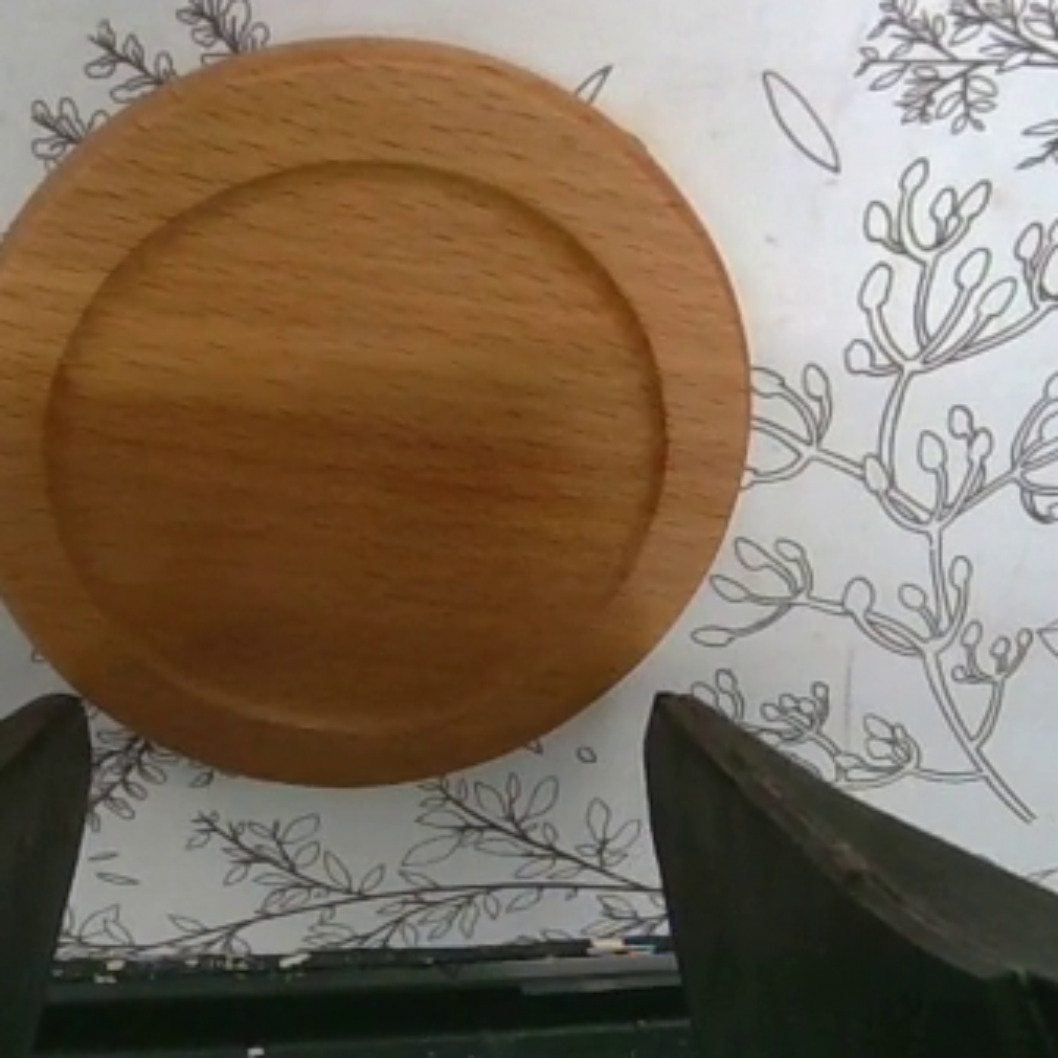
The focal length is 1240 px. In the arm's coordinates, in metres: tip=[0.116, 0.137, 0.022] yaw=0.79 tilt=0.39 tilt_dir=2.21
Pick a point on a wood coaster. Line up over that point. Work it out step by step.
Wood coaster: pixel (353, 375)
Going straight down, the gripper lands at: (363, 694)
Gap right in the picture ≈ -0.001 m
Gap up in the picture ≈ 0.042 m
Picture right, in the arm's axes = (cos(yaw), sin(yaw)) = (cos(0.79), sin(0.79)) = (0.704, 0.710)
Picture up, in the arm's axes = (-sin(yaw), cos(yaw)) = (-0.710, 0.704)
Move = gap right × picture right + gap up × picture up = -0.001 × (0.704, 0.710) + 0.042 × (-0.710, 0.704) = (-0.031, 0.029) m
Target = tip + move = (0.116, 0.137) + (-0.031, 0.029) = (0.085, 0.166) m
Distance to move = √((-0.031)² + 0.029²) = 0.042 m
Lined up already (within 0.02 m)? 0.042 ≥ 0.02, so no
